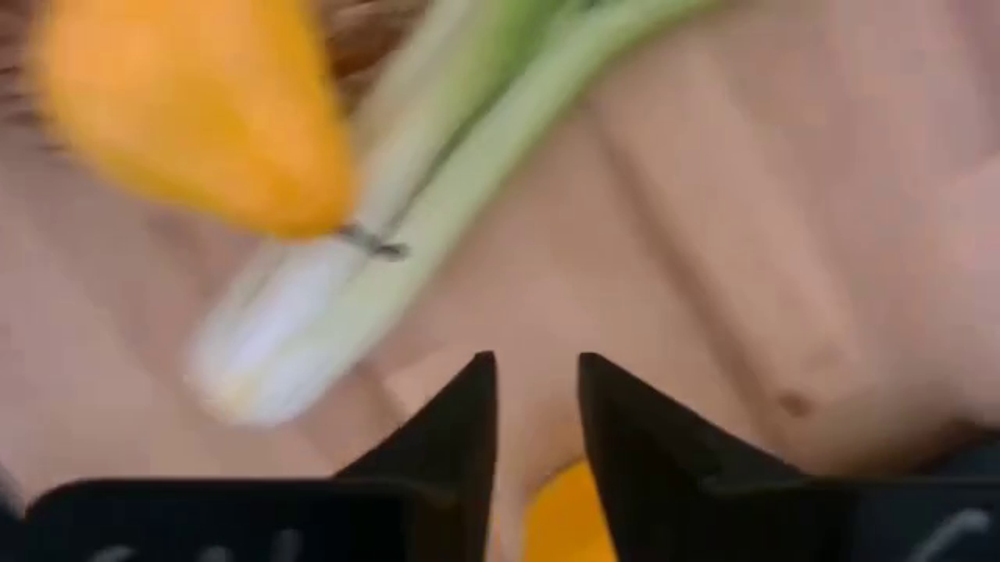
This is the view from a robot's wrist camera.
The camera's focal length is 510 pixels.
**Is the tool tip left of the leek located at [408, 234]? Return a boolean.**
False

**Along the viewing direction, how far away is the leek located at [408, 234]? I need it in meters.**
0.212

